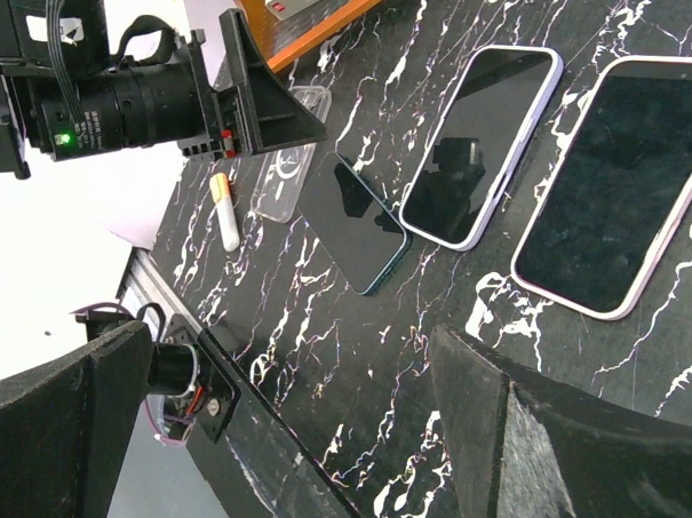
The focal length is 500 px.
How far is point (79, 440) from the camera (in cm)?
10.3
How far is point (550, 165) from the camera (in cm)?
33.1
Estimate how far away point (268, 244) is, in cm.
55.8
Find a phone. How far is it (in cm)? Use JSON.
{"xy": [665, 104], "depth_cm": 27.5}
